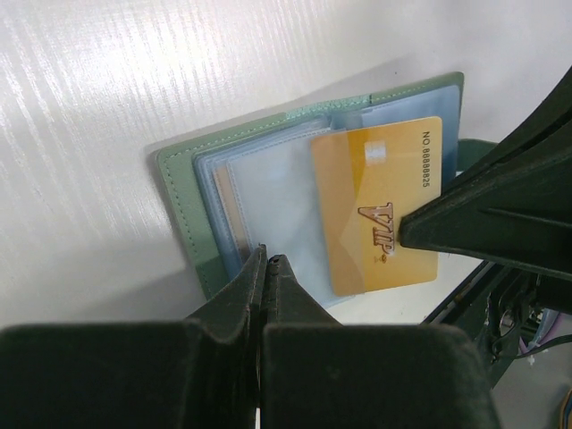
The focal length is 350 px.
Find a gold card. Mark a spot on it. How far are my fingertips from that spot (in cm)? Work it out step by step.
Where the fingertips would meet: pixel (273, 263), depth ≈ 14.9 cm
Gold card: pixel (378, 173), depth ≈ 15.0 cm
Ahead = object depth - fingertip depth = 15.0 - 14.9 = 0.1 cm
Right of the fingertips ≈ 4.5 cm
Down from the fingertips ≈ -3.8 cm
Total distance = sqrt(ahead^2 + right^2 + down^2) = sqrt(0.1^2 + 4.5^2 + (-3.8)^2) = 5.9 cm
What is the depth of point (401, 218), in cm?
16.0
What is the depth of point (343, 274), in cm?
17.1
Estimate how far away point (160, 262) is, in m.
0.137
